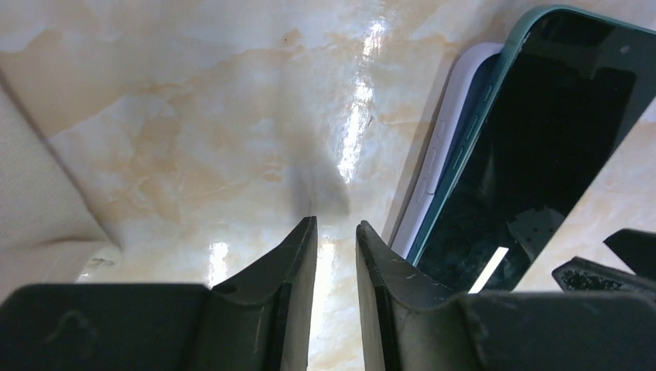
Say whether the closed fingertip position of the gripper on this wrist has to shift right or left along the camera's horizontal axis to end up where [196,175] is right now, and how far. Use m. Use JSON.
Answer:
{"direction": "left", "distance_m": 0.053}

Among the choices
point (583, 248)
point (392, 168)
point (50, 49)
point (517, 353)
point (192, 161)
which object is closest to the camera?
point (517, 353)

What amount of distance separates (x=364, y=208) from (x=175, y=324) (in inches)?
5.17

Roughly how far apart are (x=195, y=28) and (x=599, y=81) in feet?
0.488

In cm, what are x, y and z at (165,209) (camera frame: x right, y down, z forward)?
(-6.7, 0.9, 13.3)

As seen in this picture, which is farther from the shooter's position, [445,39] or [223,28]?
[445,39]

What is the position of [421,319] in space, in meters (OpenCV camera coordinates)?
(0.011, 0.017, 0.043)

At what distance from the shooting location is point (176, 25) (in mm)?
103

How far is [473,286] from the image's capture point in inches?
7.26

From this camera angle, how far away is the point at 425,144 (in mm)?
151

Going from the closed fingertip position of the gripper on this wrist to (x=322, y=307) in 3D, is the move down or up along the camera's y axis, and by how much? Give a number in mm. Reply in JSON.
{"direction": "down", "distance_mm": 50}

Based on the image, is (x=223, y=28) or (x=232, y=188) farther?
(x=232, y=188)

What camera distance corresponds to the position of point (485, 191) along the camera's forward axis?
14.8 centimetres

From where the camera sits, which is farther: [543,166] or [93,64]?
[543,166]

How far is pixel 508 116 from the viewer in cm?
13.0

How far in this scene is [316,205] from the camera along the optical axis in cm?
15.2

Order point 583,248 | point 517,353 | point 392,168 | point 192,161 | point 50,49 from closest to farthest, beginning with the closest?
1. point 517,353
2. point 50,49
3. point 192,161
4. point 392,168
5. point 583,248

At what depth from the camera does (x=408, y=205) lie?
0.546ft

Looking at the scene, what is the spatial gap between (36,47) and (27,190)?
0.046 m

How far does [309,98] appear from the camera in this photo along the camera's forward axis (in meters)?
0.126

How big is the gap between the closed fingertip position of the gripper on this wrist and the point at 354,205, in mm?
16

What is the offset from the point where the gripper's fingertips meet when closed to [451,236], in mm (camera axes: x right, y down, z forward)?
(57, 5, 12)

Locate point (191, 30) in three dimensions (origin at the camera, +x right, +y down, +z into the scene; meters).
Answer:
(-0.045, -0.049, 0.105)

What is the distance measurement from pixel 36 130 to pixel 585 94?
7.79 inches

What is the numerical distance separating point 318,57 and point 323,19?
0.041 feet

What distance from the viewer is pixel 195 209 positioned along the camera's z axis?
0.449 feet
